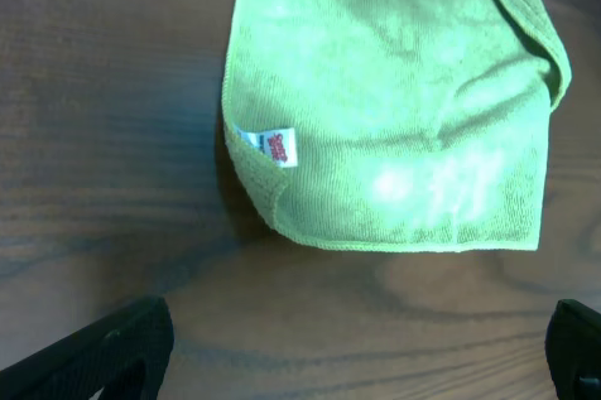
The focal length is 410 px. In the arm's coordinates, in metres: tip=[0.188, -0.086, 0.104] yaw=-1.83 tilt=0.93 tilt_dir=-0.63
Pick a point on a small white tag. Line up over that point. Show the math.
Small white tag: at (272, 141)
Spot straight below the gripper: (243, 328)
Gap right in the picture ≈ 0.002 m
Gap up in the picture ≈ 0.095 m
Picture right, in the arm's axes = (cos(yaw), sin(yaw)) = (cos(-1.83), sin(-1.83)) = (-0.256, -0.967)
Picture up, in the arm's axes = (-sin(yaw), cos(yaw)) = (0.967, -0.256)
Move = gap right × picture right + gap up × picture up = 0.002 × (-0.256, -0.967) + 0.095 × (0.967, -0.256) = (0.091, -0.026) m
Target = tip + move = (0.188, -0.086) + (0.091, -0.026) = (0.279, -0.112) m
Distance to move = √(0.091² + (-0.026)²) = 0.095 m
Lined up to begin with (within 0.02 m)? 0.095 ≥ 0.02, so no
